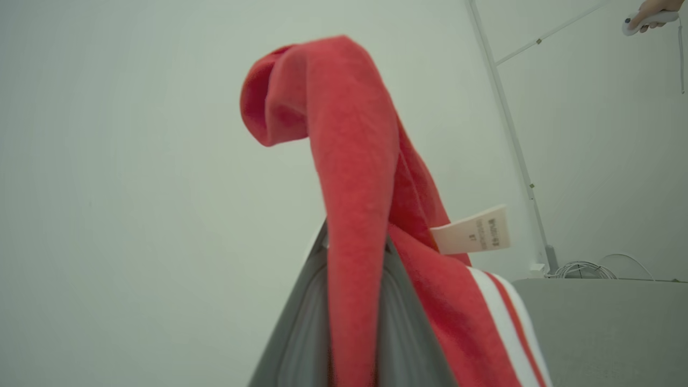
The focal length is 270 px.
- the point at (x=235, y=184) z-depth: 489 millimetres
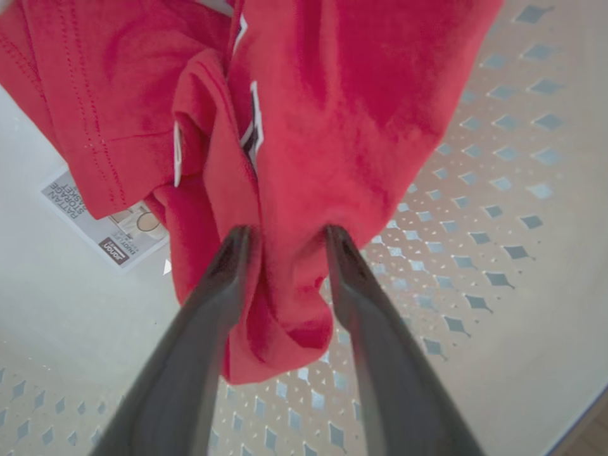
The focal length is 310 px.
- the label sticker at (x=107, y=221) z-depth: 159 millimetres
